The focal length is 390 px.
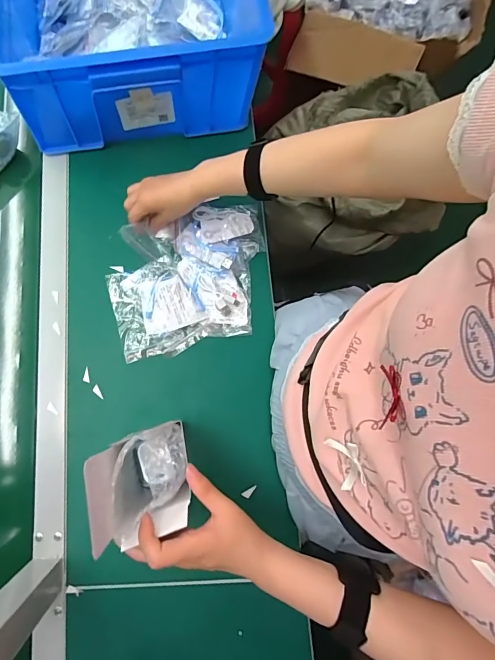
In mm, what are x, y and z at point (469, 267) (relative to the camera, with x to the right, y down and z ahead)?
(109, -33, 229)

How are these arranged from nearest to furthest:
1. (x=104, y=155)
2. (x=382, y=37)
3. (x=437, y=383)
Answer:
(x=437, y=383)
(x=104, y=155)
(x=382, y=37)

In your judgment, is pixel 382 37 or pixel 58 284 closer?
pixel 58 284

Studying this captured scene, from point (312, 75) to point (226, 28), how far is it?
57.2cm

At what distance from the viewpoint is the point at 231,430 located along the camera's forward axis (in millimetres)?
527

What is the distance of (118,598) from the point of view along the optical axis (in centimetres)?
46.5

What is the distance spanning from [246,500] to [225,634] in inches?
6.23

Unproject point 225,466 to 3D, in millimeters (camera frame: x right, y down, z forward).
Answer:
(-39, 180, 522)

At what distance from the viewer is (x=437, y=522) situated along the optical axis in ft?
0.79

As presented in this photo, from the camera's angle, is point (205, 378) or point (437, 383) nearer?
point (437, 383)

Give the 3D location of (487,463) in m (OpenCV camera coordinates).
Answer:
(0.112, 0.065, 0.221)

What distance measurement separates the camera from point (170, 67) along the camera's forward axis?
463 mm

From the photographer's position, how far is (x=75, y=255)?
540mm

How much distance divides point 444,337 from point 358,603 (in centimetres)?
24.7

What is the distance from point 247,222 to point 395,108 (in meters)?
0.64

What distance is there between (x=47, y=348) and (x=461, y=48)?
133.6cm

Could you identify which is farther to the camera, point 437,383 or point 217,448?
point 217,448

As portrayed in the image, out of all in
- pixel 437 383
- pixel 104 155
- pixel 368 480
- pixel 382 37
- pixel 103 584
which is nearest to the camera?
pixel 437 383

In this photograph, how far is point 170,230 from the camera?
554mm

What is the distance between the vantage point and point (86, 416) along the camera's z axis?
1.643 ft

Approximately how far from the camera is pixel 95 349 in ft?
1.70

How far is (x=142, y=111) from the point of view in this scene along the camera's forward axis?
0.54m

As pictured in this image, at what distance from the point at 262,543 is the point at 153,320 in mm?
304
